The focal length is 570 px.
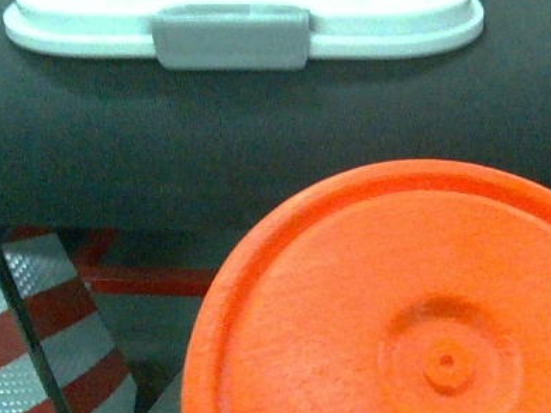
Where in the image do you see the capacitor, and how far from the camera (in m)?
(451, 348), 0.062 m

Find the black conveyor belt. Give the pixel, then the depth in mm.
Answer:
(305,126), 232 mm

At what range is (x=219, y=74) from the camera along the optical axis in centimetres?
24.6

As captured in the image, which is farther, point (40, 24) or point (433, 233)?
point (40, 24)

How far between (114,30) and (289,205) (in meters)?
0.210

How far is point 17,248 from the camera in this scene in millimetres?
652

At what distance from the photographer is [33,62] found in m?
0.264

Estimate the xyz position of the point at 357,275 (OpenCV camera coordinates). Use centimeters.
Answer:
(0.9, 0.8, 6.4)

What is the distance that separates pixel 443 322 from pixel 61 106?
0.221m

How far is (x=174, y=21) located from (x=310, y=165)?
0.083m

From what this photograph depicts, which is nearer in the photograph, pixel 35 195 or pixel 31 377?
pixel 35 195

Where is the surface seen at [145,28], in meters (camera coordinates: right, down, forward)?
(-0.056, -0.077, 0.252)

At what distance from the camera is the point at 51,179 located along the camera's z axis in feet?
0.825

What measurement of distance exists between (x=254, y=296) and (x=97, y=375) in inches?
31.71

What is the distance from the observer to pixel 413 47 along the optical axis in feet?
0.796

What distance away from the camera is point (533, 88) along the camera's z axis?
229mm

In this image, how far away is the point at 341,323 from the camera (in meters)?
0.064

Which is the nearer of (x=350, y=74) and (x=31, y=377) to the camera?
(x=350, y=74)

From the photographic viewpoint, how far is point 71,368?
2.405ft
